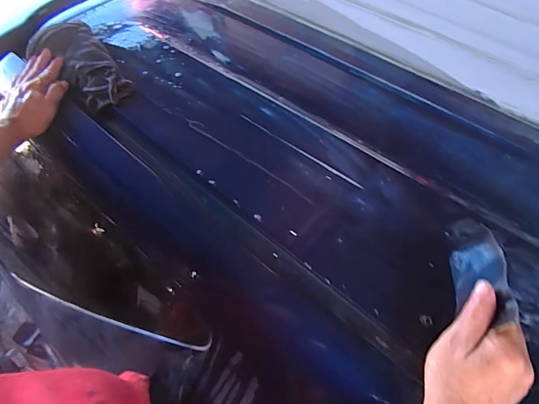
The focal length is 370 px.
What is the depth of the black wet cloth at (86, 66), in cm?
67.2
